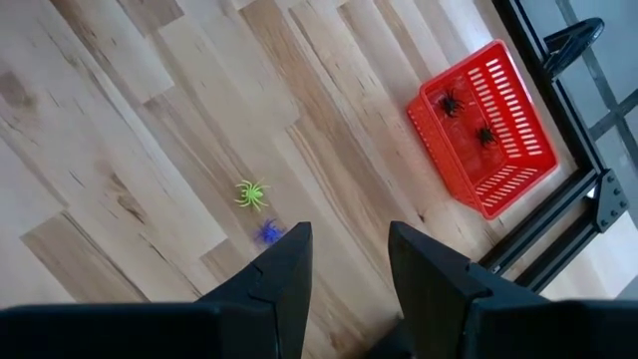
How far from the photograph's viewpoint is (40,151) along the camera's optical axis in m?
0.27

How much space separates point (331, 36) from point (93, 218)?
286 mm

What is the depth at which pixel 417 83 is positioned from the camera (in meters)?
0.37

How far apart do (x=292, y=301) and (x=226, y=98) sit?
27.6cm

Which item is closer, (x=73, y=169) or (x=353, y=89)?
(x=73, y=169)

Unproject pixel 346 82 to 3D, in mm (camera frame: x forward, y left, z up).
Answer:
(344, -23, 104)

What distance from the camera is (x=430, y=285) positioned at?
0.07 metres

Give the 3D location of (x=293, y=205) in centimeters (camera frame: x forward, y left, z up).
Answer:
(32.9, 3.1, -2.6)

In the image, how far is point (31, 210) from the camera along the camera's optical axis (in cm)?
26.8

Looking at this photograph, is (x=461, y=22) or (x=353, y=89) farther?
(x=461, y=22)

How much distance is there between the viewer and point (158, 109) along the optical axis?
294 millimetres

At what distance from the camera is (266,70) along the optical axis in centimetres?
32.1

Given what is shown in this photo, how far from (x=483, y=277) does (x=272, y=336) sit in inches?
1.75

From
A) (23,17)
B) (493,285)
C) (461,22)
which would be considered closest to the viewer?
(493,285)

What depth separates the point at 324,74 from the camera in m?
0.34

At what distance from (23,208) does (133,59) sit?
0.16 metres

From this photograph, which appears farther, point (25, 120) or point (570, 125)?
point (570, 125)

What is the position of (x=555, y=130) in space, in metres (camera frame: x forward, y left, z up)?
(0.422, -0.304, 0.066)

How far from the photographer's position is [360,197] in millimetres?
349

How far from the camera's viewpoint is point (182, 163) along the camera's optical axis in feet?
0.99

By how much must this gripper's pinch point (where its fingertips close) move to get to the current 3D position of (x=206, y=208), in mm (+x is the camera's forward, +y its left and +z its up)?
(197, 122, -9)

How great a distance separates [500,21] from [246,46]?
31.4cm

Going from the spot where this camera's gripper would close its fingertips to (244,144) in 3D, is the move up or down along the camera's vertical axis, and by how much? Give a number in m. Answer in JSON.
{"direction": "up", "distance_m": 0.054}

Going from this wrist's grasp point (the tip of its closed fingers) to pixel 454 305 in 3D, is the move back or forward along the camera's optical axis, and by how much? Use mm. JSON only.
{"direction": "back", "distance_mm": 45}

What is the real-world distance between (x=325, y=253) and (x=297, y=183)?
0.258ft

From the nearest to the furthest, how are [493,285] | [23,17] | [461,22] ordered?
1. [493,285]
2. [23,17]
3. [461,22]

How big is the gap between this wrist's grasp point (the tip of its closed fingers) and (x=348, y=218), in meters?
0.24
